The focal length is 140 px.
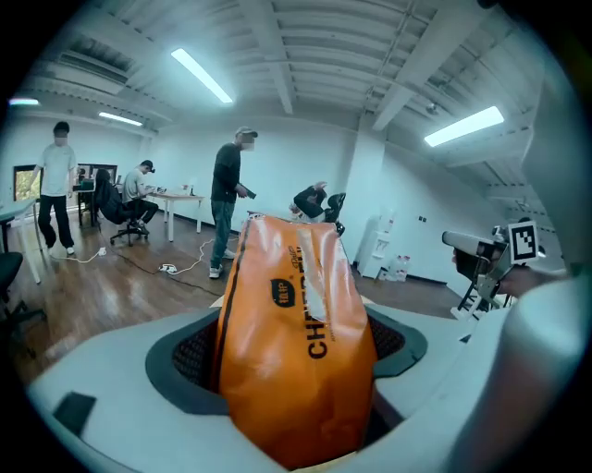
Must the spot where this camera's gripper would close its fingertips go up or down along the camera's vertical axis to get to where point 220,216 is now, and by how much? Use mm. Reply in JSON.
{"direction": "up", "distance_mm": 249}

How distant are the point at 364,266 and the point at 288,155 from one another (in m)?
2.37

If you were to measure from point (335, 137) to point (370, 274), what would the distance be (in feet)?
8.14

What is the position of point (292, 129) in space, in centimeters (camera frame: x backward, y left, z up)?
(-211.7, 2.3, 186.8)

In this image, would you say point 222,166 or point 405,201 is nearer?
point 222,166

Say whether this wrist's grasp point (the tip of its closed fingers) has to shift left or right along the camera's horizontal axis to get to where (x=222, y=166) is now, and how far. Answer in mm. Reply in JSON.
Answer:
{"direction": "left", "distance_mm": 670}

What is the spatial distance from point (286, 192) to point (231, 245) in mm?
1346

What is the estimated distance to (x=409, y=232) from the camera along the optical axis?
2258 millimetres

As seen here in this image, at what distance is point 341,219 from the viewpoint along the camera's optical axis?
2279 mm

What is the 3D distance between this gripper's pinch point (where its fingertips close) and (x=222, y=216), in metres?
1.45

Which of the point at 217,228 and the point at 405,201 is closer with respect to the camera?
the point at 217,228

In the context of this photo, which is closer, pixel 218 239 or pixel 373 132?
pixel 218 239

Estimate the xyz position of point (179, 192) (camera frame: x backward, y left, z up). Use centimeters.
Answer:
(-201.8, 201.7, 76.6)

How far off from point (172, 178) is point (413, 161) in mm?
5230

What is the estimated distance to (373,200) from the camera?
213.1 cm

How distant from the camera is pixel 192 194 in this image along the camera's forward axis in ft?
7.28

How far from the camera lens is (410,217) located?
7.184 feet

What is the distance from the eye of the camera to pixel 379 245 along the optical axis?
6.893 feet

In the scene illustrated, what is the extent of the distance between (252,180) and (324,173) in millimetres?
1321

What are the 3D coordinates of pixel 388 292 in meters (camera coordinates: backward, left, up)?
(-1.876, -1.476, -0.893)

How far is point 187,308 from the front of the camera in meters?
0.91

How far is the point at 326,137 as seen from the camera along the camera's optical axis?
207.9 cm

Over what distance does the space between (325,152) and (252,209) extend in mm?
1684

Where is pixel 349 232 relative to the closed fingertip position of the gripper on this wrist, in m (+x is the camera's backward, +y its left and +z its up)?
(-2.218, -0.944, 0.114)

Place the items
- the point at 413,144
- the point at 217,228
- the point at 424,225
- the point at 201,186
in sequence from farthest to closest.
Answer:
the point at 201,186 → the point at 424,225 → the point at 413,144 → the point at 217,228

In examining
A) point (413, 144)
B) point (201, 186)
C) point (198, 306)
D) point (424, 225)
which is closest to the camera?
point (198, 306)

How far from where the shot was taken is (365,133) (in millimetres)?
1835
